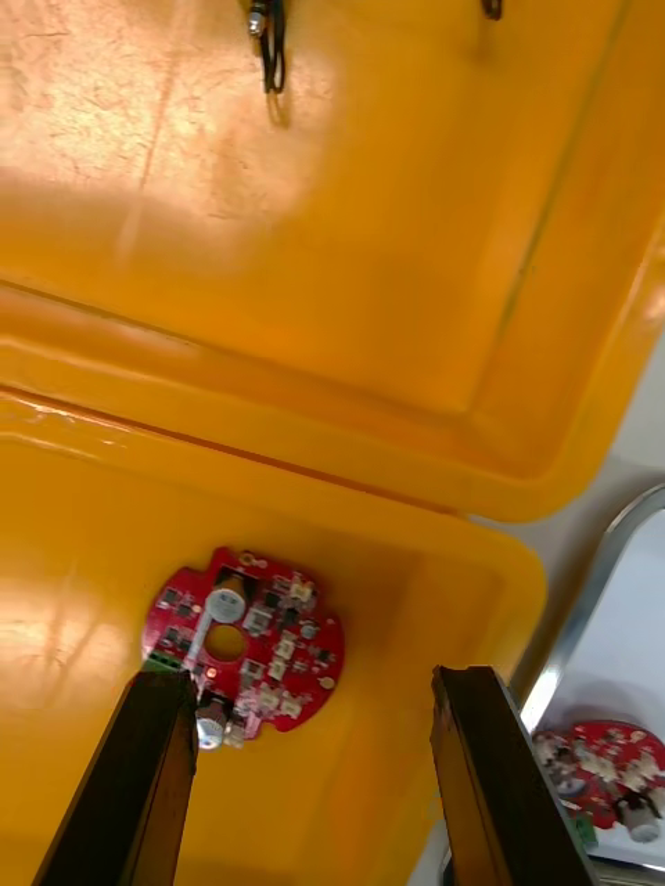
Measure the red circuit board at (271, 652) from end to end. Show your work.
Real size ≈ 9.0 cm
Endpoints: (174, 574), (328, 697)
Size in pixels = √((328 - 174)² + (697 - 574)²) = 197 px
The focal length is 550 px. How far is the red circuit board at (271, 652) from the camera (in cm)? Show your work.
Distance = focal length × real size / size in pixels = 550 × 9.0 / 197 = 25.1 cm
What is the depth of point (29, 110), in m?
0.191
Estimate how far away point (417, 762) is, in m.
0.207
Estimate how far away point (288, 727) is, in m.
0.249
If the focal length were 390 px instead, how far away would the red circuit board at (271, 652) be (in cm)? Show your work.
Distance = focal length × real size / size in pixels = 390 × 9.0 / 197 = 17.8 cm
